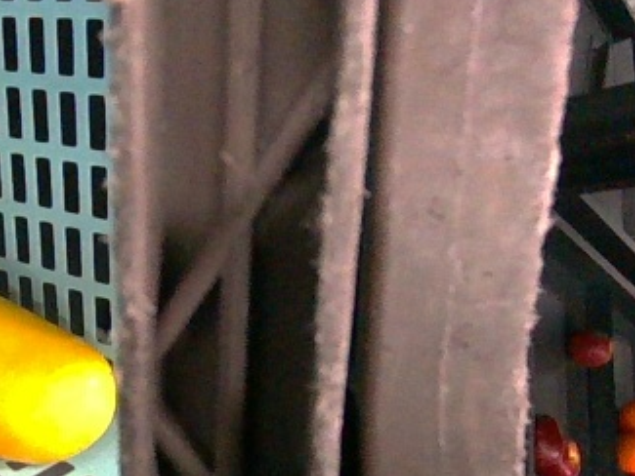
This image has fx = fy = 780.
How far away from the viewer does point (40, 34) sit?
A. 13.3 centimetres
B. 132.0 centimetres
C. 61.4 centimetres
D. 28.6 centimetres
D
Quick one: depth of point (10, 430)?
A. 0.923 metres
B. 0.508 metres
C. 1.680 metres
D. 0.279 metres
D
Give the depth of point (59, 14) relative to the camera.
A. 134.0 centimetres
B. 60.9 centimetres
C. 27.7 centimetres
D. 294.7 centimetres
C
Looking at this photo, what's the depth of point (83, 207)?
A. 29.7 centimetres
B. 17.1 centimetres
A
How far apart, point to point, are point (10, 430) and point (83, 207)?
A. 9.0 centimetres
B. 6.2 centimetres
A
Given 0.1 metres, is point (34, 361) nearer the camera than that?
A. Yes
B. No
B
